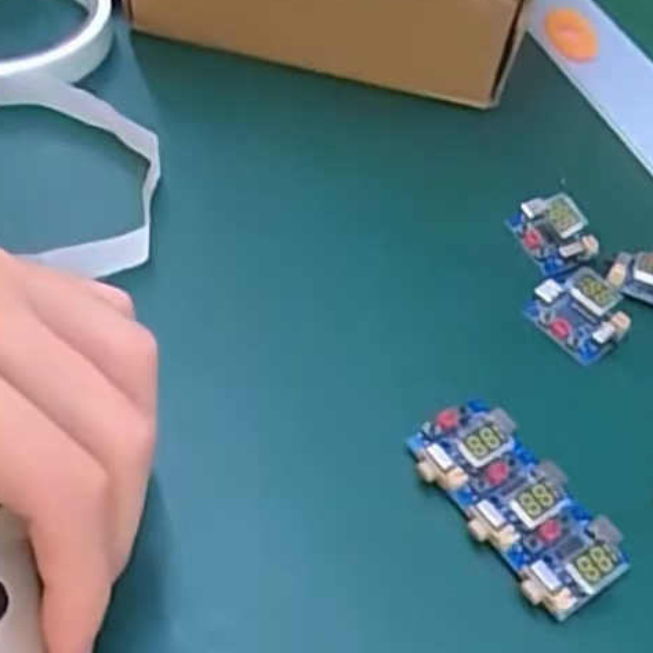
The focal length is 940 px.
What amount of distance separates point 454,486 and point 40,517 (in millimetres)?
123

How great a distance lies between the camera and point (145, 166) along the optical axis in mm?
352

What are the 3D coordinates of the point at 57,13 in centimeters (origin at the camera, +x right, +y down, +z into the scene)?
(-11.8, -13.7, 40.5)

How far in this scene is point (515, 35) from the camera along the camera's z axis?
0.365 meters

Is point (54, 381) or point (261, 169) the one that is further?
point (261, 169)

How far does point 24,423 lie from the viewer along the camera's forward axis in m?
0.195

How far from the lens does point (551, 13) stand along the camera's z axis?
426mm

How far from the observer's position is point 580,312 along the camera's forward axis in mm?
307

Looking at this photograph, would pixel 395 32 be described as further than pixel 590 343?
Yes

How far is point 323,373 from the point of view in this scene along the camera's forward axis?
30.6cm

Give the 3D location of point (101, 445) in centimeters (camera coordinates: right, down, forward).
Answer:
(-4.8, 2.5, 20.2)

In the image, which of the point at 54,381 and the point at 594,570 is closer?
the point at 54,381

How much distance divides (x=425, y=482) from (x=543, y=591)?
0.043m

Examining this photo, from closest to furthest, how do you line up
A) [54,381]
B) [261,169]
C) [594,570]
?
[54,381] → [594,570] → [261,169]

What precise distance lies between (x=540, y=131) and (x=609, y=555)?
0.189 meters

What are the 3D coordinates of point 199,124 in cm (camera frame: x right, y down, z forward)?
(-4.9, -7.9, 36.2)

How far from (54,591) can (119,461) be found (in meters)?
0.029

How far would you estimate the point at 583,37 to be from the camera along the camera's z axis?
400 mm

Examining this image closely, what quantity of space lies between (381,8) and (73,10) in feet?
0.450

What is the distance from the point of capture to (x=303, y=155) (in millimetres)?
341

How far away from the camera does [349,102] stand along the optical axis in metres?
0.368

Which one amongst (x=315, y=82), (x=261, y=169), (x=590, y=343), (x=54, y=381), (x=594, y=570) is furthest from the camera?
(x=315, y=82)

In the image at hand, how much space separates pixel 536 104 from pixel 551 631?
22.3 centimetres
